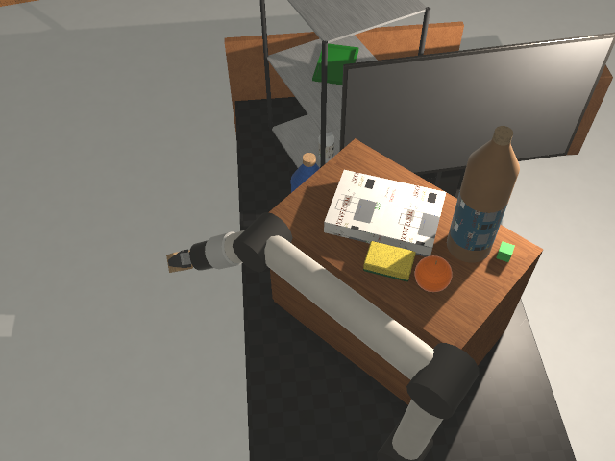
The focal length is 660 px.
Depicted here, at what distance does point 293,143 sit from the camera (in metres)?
1.973

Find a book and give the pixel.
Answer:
(384,212)

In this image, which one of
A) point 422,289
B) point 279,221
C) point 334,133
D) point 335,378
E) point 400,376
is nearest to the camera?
point 279,221

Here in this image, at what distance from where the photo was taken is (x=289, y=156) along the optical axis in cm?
194.8

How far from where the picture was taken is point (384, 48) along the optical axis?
1.995 meters

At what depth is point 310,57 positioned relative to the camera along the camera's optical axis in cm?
180.2

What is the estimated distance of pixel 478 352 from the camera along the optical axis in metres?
1.414

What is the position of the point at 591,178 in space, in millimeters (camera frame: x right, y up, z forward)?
(1156, 213, 2725)

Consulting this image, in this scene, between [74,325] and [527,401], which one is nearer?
[527,401]

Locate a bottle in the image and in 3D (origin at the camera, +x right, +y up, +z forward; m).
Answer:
(483, 198), at (0.307, 0.056, 1.162)

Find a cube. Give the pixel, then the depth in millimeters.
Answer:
[505, 252], 1297 millimeters

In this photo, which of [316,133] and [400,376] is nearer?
[400,376]

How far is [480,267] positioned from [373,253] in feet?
0.701

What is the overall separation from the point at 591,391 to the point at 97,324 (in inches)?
65.94

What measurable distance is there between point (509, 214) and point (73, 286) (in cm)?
168.3

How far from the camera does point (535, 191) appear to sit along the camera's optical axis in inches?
105.62

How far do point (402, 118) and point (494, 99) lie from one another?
0.219m

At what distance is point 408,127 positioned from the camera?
5.180 feet

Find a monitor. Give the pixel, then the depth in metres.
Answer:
[471, 102], 1.549 metres

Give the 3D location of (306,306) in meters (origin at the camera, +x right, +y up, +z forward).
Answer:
(-0.003, -0.176, 1.529)

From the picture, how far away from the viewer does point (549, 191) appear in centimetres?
268.2
